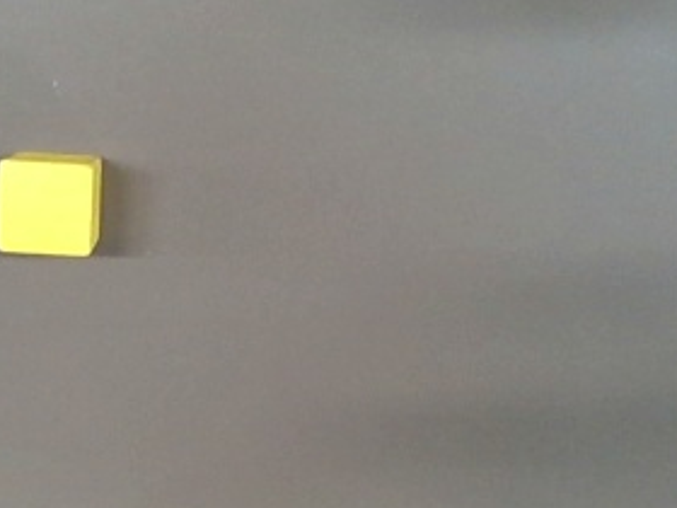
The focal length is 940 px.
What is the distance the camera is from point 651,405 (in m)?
0.604

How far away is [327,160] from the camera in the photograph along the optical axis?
0.545 metres

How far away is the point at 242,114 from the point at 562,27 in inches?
7.13

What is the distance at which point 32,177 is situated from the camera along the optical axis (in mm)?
474

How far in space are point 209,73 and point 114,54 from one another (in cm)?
5.4

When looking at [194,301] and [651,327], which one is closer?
[194,301]

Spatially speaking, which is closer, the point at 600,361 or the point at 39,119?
the point at 39,119

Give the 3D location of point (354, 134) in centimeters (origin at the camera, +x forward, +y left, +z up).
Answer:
(54.4, -0.7, 6.7)

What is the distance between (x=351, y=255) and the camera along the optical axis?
0.558 m

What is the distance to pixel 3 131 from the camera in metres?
0.514

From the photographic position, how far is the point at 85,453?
1.831ft

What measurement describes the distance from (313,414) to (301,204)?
13.0cm

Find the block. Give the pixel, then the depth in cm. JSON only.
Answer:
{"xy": [51, 204], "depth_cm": 47.8}

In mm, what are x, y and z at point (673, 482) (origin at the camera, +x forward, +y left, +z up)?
(617, -205, -143)

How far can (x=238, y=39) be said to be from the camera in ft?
1.720

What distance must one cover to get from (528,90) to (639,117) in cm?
6.5

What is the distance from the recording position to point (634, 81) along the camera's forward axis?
0.562 m

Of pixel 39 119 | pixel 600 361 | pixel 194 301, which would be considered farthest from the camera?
pixel 600 361
